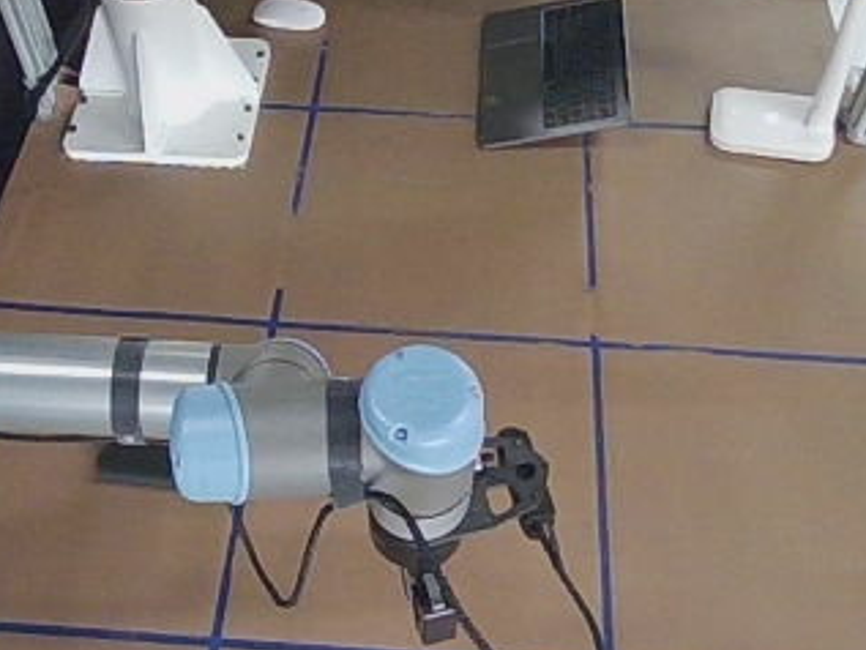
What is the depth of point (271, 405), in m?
0.62
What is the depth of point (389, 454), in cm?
61.2
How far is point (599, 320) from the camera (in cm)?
126.0
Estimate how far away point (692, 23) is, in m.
1.61
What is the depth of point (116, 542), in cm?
108.8
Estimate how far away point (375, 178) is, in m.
1.40
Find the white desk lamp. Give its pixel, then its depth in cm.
(752, 124), 143.8 cm
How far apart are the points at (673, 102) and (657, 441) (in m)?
0.60
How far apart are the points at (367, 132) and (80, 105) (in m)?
0.42
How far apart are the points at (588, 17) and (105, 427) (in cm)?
110.7
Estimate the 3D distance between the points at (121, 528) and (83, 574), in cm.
6.3
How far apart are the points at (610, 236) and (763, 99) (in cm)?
34.9
